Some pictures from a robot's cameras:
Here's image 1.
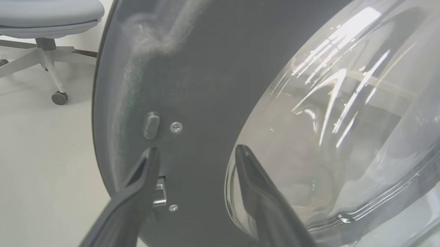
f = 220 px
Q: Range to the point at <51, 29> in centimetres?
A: The camera is 75 cm from the point at <51, 29>.
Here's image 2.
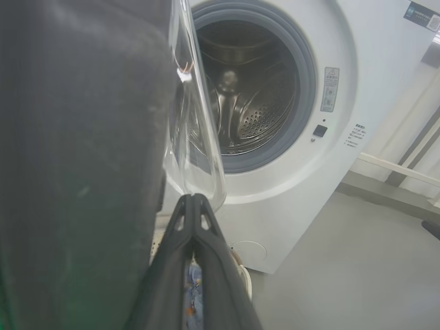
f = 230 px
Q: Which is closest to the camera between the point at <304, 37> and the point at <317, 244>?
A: The point at <304, 37>, it seems.
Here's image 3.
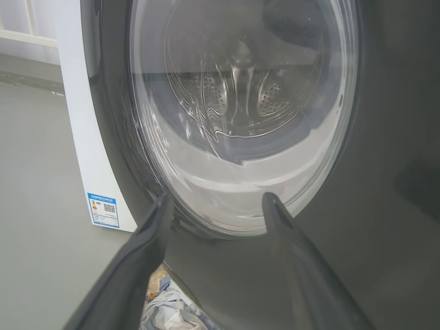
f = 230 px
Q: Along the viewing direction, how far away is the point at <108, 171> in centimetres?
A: I'd say 48 cm.
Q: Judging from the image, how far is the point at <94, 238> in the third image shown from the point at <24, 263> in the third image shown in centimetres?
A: approx 14 cm
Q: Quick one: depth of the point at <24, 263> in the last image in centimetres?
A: The point at <24, 263> in the last image sits about 49 cm away.
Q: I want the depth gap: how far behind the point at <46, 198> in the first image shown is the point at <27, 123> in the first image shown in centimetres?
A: 19 cm more distance.
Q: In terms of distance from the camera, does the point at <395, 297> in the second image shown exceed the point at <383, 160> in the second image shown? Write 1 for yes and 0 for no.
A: 0
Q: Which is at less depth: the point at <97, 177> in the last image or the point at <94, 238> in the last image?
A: The nearer one is the point at <97, 177> in the last image.
